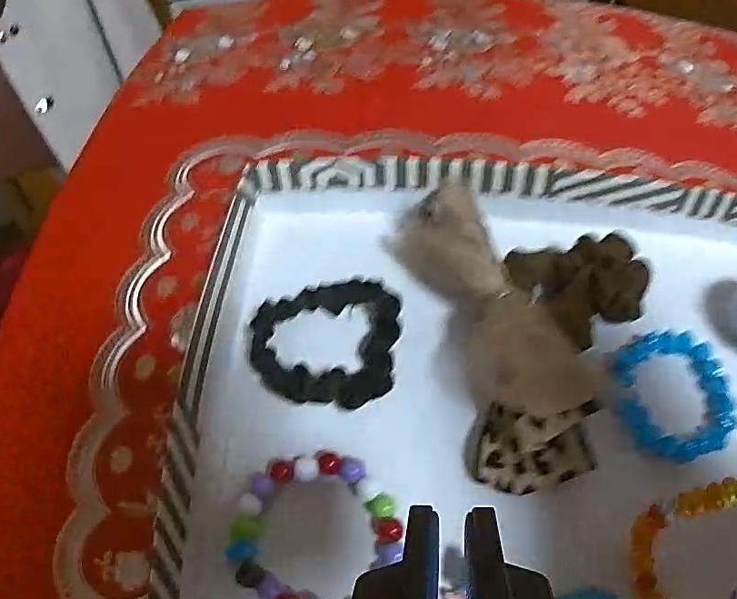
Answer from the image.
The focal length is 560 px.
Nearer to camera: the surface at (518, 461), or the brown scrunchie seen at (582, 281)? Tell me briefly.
The surface at (518, 461), I think.
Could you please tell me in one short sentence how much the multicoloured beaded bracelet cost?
I'm afraid the photo can't show how much the bracelet cost.
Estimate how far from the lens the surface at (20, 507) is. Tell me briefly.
About 20.8 centimeters from the camera.
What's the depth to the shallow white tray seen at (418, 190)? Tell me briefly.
Depth: 27.1 centimeters.
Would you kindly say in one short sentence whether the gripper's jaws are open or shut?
The gripper's jaws are slightly open.
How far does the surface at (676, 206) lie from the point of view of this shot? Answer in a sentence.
I'd estimate 25.5 centimeters.
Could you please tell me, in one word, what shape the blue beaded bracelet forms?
Oval
